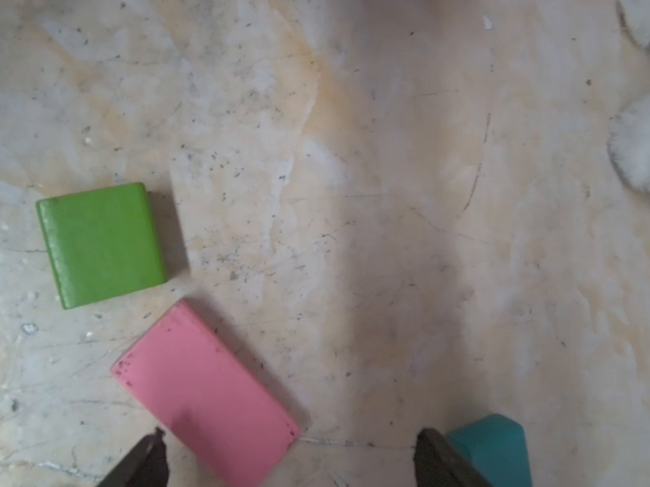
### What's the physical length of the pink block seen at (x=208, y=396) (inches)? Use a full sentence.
The estimate for the length of the pink block seen at (x=208, y=396) is 2.4 in.

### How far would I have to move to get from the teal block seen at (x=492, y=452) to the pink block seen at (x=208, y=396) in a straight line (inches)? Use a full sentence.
The vector from the teal block seen at (x=492, y=452) to the pink block seen at (x=208, y=396) has a length of 4.8 in.

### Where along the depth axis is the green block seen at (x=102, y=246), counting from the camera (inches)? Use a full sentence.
The range from the camera to the green block seen at (x=102, y=246) is 4.0 in.

